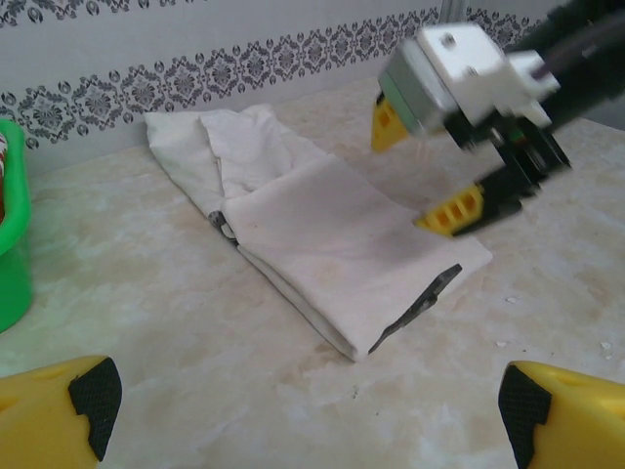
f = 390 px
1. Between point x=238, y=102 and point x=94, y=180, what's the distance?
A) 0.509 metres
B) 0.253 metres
B)
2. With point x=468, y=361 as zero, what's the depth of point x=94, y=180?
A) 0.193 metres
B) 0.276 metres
A)
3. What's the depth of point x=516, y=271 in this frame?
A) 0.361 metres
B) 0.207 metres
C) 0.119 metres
A)
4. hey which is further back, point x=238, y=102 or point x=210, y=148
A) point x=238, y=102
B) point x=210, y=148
A)
